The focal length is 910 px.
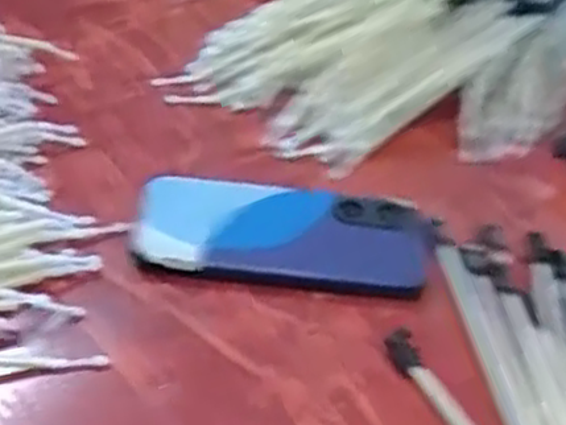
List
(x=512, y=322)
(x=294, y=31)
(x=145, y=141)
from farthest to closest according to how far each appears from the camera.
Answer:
(x=294, y=31)
(x=145, y=141)
(x=512, y=322)

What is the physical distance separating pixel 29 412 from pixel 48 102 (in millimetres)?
263

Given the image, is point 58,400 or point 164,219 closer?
point 58,400

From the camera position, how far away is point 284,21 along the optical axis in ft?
2.280

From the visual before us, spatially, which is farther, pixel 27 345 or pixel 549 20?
pixel 549 20

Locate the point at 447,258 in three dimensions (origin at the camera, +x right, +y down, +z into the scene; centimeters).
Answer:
(9.4, 2.6, 53.5)

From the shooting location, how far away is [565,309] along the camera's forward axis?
509mm

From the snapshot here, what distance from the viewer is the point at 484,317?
50.4cm

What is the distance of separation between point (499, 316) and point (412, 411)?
8.1cm

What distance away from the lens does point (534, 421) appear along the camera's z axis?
1.498ft

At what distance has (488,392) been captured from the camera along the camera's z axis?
0.469 metres

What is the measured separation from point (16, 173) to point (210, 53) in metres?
0.206

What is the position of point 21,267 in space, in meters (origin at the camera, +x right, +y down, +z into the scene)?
(-0.140, 0.029, 0.481)

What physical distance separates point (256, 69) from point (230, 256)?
201 millimetres

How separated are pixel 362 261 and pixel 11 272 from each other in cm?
19.6

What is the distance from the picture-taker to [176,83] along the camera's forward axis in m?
0.663

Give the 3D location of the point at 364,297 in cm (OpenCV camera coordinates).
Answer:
(4.5, 4.7, 51.4)

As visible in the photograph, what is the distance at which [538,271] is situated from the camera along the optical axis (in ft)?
1.760

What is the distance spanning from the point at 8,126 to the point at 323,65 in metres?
0.229

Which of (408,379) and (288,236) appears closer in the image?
(408,379)

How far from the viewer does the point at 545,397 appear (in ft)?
1.530

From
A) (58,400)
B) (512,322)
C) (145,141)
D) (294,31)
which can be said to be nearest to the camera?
(58,400)

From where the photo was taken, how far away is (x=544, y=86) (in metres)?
0.709
